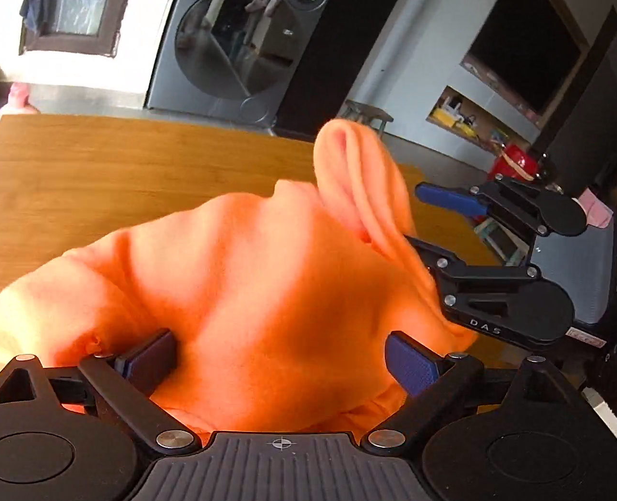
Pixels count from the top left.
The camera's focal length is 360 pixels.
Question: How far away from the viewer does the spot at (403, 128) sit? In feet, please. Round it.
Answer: roughly 8 feet

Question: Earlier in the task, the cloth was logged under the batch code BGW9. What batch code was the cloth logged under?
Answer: The cloth was logged under batch code BGW9.

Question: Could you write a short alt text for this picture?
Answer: Black robot grippers work with a bright orange cloth on a wooden table, with a front-loading washing machine in the background.

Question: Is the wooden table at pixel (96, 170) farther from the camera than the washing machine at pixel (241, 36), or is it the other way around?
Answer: the washing machine

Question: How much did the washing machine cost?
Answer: I can't tell from the photo.

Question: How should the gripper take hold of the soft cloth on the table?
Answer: Pinch a raised fold gently and lift slowly so the fabric doesn't slip or snag.

